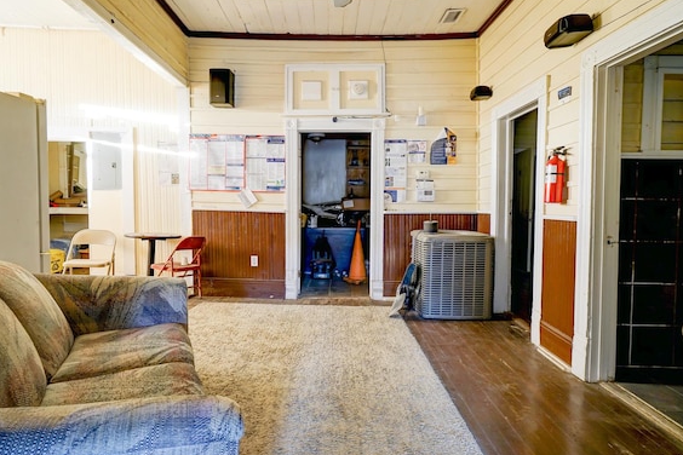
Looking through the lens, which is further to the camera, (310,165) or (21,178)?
(310,165)

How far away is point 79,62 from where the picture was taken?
4.26m

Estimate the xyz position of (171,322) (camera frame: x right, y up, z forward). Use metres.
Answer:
(-0.90, -0.50, 1.95)

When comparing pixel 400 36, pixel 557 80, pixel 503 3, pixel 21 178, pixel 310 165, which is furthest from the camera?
pixel 310 165

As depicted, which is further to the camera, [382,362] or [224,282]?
[224,282]

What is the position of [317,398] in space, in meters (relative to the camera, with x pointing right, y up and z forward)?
(-0.14, -0.97, 2.16)

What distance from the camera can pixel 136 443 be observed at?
773mm

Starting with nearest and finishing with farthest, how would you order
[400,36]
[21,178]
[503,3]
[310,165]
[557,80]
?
[21,178] < [557,80] < [503,3] < [400,36] < [310,165]

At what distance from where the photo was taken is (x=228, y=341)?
2983 mm

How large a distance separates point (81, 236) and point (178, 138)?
1.58 metres

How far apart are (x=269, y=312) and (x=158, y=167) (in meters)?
2.23

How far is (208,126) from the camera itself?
4.16 m

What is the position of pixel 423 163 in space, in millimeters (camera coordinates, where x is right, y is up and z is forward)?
(915, 722, 4230)

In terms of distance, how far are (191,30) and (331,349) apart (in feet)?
12.0

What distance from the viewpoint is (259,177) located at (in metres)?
4.22

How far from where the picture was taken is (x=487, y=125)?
399cm

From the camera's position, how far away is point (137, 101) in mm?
4309

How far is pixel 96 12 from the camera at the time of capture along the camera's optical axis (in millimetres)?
2446

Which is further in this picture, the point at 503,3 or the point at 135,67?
the point at 135,67

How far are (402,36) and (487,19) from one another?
2.85ft

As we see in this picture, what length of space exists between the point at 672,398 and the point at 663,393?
5cm

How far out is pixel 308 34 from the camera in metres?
4.10

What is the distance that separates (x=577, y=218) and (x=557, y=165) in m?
0.40
